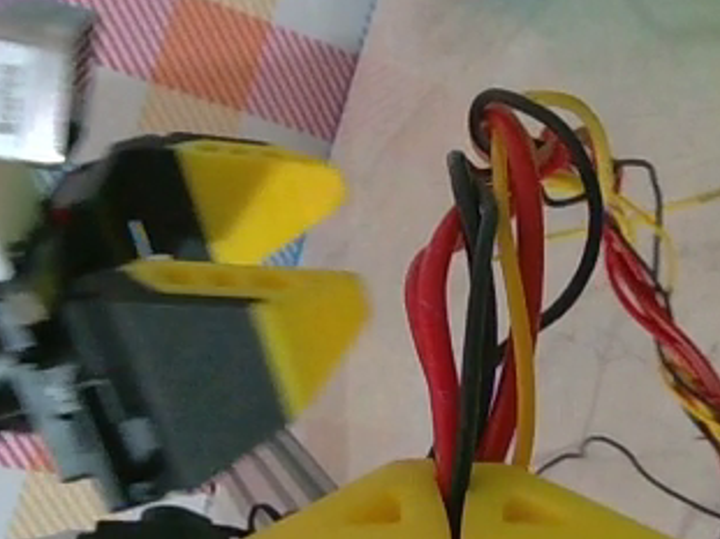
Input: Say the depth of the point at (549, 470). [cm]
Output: 41.6 cm.
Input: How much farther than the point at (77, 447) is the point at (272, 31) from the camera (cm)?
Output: 58.1 cm.
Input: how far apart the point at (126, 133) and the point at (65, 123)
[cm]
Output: 56.8 cm.
